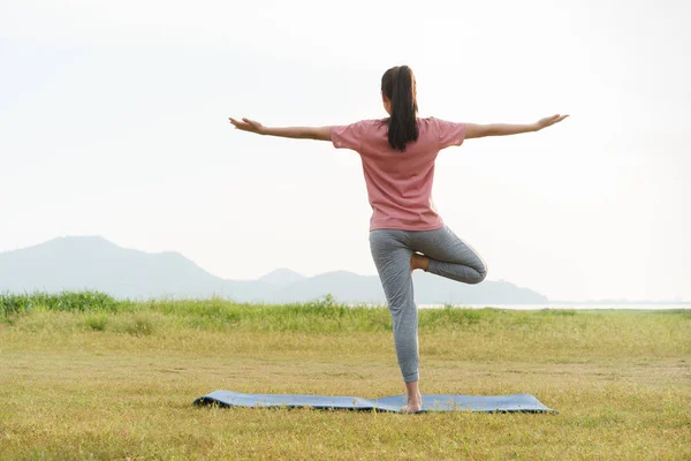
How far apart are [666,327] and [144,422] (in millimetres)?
11019

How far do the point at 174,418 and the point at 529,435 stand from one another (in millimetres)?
2188

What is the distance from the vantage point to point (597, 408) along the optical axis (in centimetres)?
524

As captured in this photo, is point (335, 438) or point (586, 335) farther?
point (586, 335)

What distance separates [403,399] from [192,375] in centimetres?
312

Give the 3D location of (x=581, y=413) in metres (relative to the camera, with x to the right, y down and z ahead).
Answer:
(1.56, 1.21, 5.04)

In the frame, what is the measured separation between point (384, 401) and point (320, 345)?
5.62m

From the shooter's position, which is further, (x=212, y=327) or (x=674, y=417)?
(x=212, y=327)

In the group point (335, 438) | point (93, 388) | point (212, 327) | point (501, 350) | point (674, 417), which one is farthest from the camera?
point (212, 327)

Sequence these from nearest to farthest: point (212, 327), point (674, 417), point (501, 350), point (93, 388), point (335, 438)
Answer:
1. point (335, 438)
2. point (674, 417)
3. point (93, 388)
4. point (501, 350)
5. point (212, 327)

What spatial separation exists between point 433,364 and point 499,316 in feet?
15.8

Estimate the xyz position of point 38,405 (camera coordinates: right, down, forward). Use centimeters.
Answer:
(-224, 128, 555)

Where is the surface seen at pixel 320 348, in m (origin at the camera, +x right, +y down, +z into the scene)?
(-0.36, 1.72, 11.07)

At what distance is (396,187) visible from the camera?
502cm

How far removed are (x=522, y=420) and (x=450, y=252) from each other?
1.17 m

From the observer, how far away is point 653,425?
461cm

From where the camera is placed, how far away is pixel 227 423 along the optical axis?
15.0ft

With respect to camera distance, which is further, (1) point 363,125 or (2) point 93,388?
(2) point 93,388

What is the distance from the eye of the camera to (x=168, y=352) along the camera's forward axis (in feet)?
35.0

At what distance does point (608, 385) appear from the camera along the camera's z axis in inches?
267

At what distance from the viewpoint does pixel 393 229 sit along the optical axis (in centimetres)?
500

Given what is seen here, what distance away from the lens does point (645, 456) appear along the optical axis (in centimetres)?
366

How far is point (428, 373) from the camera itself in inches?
337
